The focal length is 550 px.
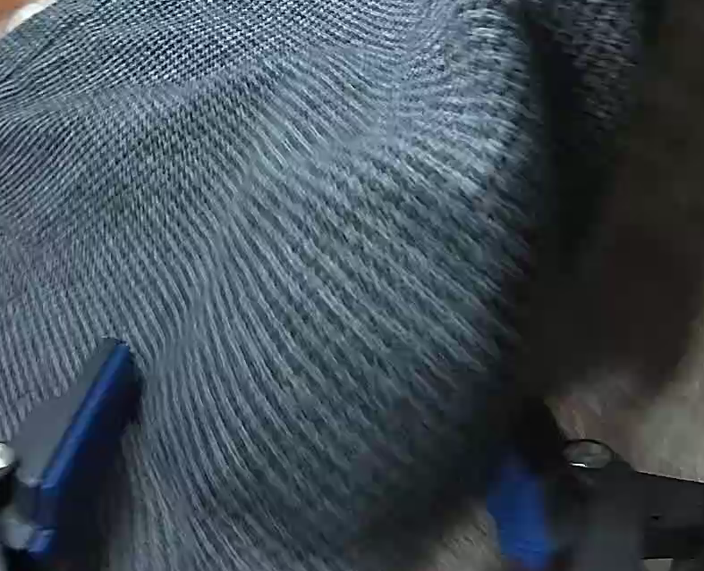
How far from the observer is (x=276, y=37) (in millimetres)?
150

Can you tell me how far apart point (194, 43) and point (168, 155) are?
45 mm

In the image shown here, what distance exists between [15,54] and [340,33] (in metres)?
0.123

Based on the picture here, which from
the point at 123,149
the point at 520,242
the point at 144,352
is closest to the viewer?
the point at 520,242

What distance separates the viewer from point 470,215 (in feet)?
0.248

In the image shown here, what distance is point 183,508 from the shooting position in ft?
0.316

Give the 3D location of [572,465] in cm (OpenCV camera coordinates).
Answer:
(3.5, 2.9, 7.9)

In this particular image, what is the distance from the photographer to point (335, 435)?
0.278 feet

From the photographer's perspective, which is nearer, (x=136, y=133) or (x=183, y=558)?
(x=183, y=558)

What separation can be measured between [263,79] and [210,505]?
10.8cm

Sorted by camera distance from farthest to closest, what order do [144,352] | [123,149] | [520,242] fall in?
[123,149]
[144,352]
[520,242]

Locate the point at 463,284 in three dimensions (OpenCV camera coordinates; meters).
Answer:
(0.016, 0.000, 0.077)

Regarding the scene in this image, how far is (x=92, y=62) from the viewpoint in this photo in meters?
0.158

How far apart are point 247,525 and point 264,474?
0.52 inches

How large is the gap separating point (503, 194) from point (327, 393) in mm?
39

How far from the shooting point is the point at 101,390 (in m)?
0.094

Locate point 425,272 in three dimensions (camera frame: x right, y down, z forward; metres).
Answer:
(0.011, -0.002, 0.079)

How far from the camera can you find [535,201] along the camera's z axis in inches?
3.01

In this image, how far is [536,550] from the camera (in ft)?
0.226

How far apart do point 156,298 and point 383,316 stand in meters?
0.065

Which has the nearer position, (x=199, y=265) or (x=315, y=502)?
(x=315, y=502)

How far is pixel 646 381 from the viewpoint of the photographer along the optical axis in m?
0.115

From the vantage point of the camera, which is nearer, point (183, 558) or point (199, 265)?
point (183, 558)
